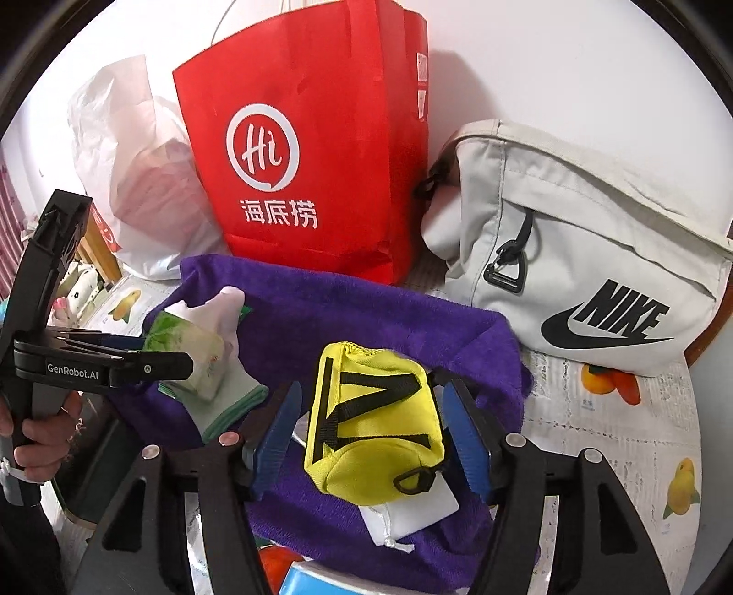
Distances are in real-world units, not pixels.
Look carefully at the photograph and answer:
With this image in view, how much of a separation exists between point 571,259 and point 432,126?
7.85 inches

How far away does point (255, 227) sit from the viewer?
27.3cm

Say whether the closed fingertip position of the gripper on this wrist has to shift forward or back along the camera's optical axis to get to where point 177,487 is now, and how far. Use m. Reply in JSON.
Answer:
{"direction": "back", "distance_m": 0.071}

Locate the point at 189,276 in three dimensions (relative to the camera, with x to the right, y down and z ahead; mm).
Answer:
(-214, -41, 279)

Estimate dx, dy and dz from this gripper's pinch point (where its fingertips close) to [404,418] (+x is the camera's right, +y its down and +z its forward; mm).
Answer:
(17, 26, 26)

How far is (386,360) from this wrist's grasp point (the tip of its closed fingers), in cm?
5.1

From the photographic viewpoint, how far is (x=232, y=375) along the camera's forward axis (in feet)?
0.69

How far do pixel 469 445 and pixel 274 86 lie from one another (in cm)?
25.0

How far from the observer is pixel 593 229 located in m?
0.15

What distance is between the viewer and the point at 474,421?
0.09 m

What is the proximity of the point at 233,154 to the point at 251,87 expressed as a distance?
72mm

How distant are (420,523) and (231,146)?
12.52 inches

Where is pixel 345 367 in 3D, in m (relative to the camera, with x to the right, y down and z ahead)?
(-0.017, 0.036, 0.180)

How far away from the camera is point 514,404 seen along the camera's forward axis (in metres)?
0.16

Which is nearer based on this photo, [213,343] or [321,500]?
[321,500]

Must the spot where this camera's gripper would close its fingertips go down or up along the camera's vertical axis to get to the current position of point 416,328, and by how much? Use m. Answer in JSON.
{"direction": "up", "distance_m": 0.021}

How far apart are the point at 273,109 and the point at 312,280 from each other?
16.0cm

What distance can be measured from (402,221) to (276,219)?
0.395 ft

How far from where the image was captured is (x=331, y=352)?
0.19 metres

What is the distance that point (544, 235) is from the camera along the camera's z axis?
17.0 cm

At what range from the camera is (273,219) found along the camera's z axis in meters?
0.25

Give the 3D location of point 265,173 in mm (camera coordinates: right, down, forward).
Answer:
(-94, -122, 216)

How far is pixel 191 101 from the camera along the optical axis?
0.575 feet

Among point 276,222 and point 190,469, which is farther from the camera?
point 276,222

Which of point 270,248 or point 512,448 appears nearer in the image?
point 512,448

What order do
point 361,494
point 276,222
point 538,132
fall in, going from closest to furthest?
point 361,494
point 538,132
point 276,222

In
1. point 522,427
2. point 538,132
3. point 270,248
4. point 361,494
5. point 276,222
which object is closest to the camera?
point 361,494
